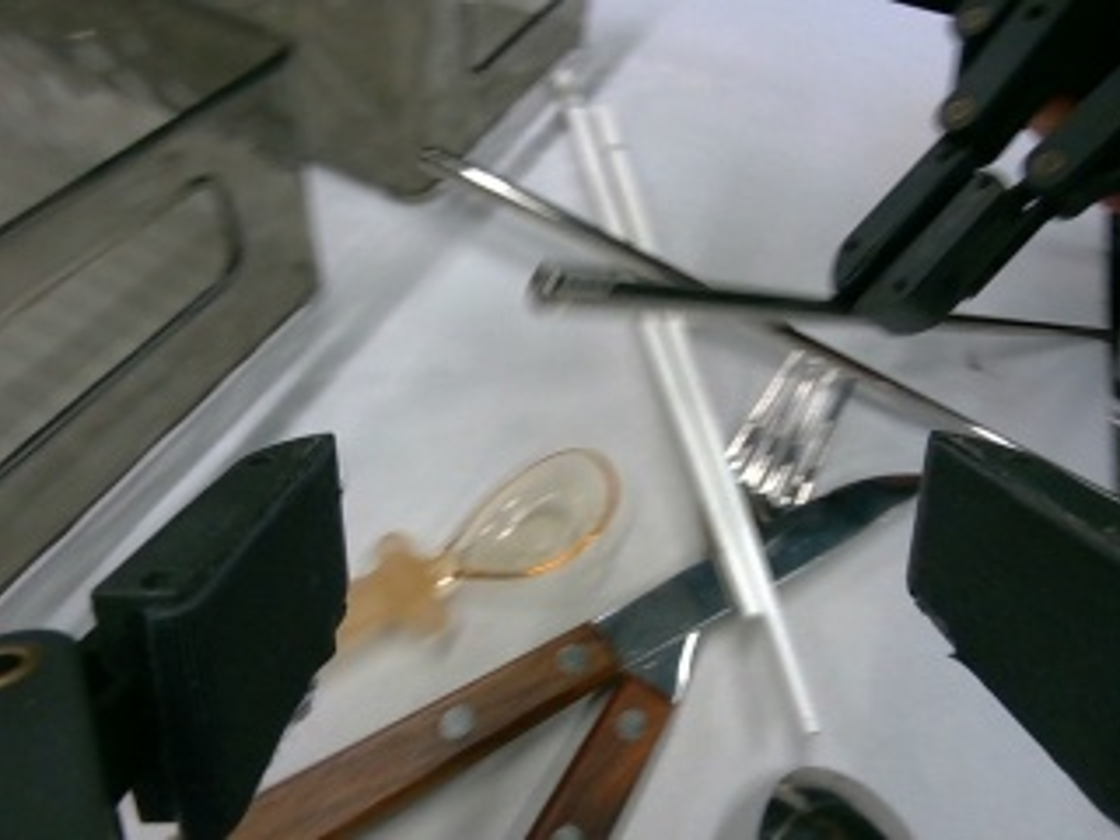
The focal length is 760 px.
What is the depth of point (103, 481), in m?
0.182
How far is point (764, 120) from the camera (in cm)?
32.7
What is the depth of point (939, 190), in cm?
17.2
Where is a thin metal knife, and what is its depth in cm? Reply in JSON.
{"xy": [362, 782], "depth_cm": 14.7}
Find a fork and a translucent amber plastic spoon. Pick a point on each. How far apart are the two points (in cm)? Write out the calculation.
Fork: at (778, 446), depth ≈ 22.0 cm
Translucent amber plastic spoon: at (537, 523), depth ≈ 19.7 cm
Difference across the image ≈ 7.1 cm
Depth difference = 22.0 − 19.7 = 2.3 cm
Straight-line distance = √(difference across the image² + depth difference²) = √(7.1² + 2.3²) = 7.5 cm
